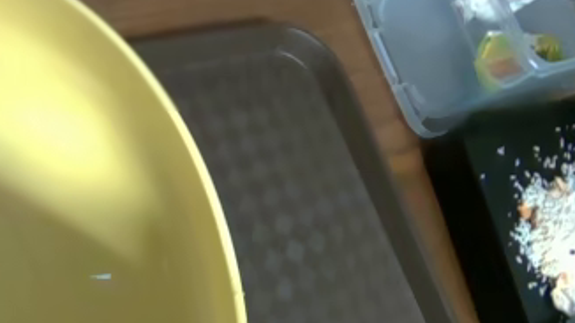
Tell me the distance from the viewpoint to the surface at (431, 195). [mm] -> 435 millimetres
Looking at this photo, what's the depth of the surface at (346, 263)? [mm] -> 369 millimetres
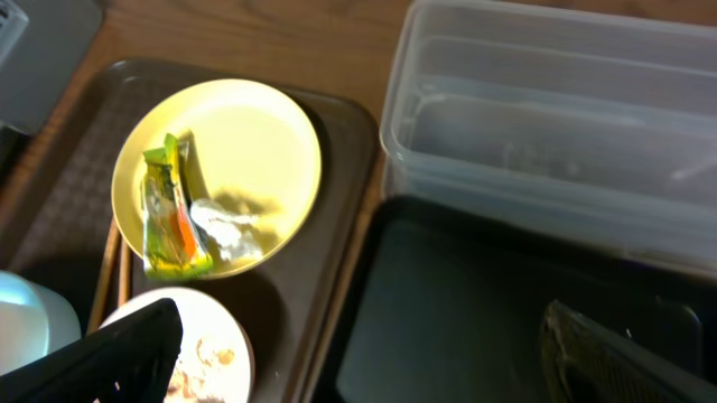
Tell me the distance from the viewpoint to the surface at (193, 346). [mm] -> 277 millimetres
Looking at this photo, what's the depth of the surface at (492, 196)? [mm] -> 236 millimetres
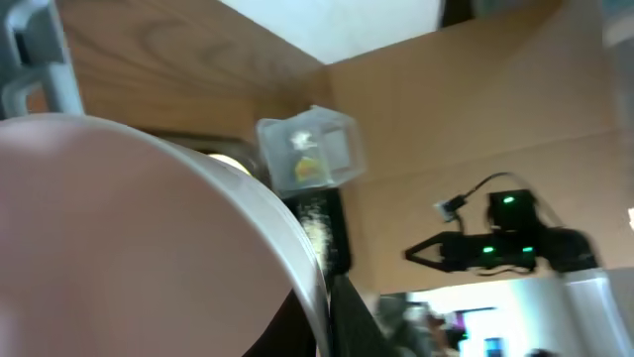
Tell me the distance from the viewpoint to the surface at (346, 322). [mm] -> 65 millimetres
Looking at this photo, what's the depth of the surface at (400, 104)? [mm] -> 1022 millimetres
